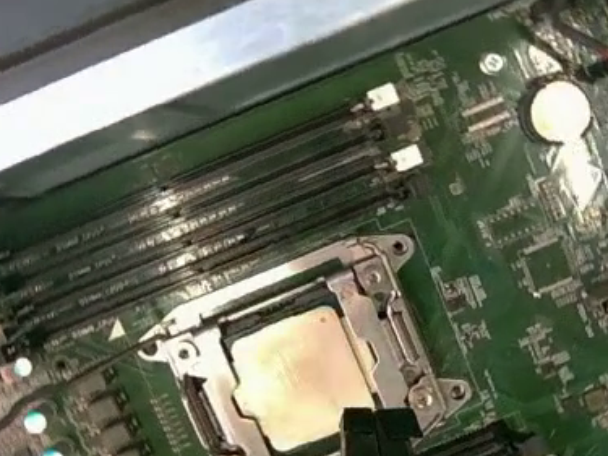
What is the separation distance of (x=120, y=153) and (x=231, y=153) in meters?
0.04

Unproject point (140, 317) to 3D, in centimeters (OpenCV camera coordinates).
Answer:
(-5.7, 3.1, 23.1)

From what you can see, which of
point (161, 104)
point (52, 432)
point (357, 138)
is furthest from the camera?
point (52, 432)

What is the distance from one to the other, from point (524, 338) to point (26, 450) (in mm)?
183

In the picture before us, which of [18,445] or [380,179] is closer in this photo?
[380,179]

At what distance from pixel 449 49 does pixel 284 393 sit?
13.1 cm

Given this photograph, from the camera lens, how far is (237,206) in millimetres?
223

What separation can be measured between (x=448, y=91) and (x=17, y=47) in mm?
169

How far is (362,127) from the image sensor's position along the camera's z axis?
8.46 inches

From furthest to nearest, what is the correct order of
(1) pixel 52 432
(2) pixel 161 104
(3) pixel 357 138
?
(1) pixel 52 432
(3) pixel 357 138
(2) pixel 161 104

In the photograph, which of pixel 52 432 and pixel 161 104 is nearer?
pixel 161 104

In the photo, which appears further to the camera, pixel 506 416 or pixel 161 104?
pixel 506 416

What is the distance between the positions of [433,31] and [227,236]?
9.9 cm

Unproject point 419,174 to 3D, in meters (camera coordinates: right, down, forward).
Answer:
(0.039, -0.018, 0.218)

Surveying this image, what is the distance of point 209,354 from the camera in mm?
225

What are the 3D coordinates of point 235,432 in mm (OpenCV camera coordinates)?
(-23, 71, 229)

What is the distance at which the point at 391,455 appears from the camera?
13.1cm

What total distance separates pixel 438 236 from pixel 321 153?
0.05m

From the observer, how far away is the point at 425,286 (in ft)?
0.74

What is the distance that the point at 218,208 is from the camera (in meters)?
0.22

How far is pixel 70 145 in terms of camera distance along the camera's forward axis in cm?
7.5

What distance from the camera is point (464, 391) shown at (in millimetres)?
230

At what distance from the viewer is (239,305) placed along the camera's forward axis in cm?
22.7
